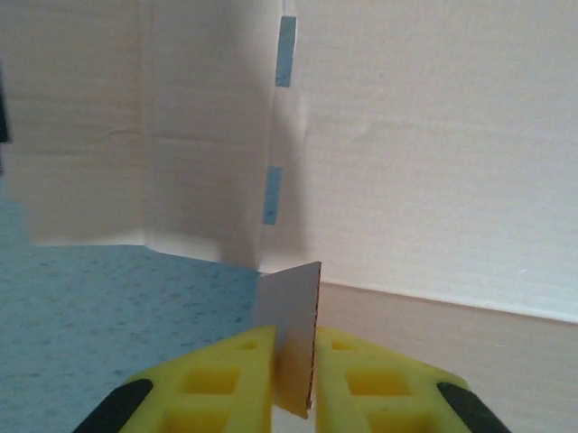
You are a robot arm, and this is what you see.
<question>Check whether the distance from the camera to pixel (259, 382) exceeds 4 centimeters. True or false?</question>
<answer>true</answer>
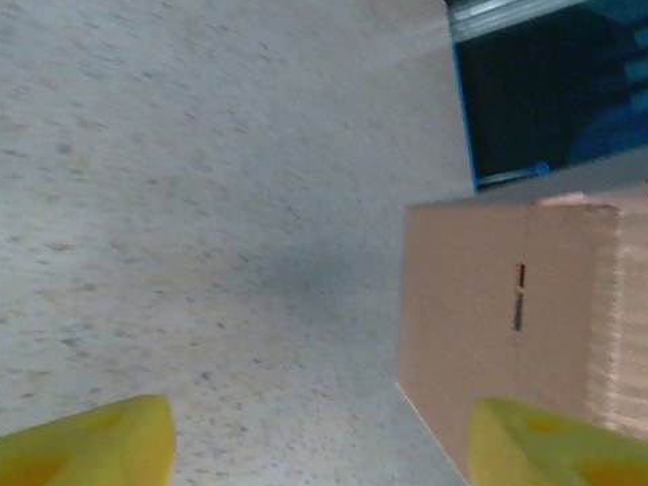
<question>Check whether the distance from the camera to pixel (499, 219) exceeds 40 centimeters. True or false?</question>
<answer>false</answer>
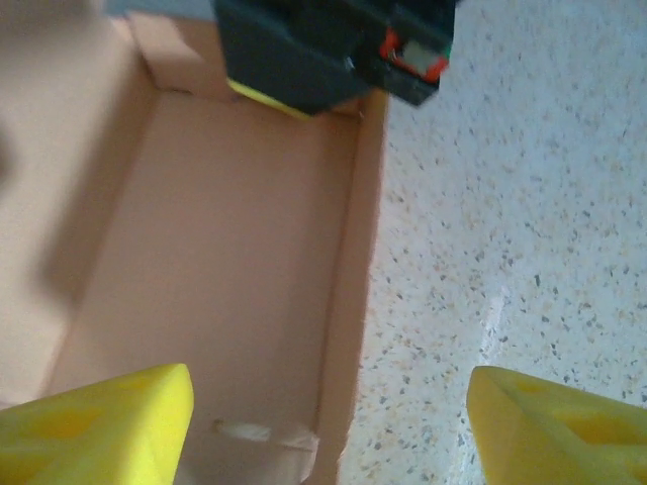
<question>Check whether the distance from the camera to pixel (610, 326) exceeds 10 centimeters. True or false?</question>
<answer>true</answer>
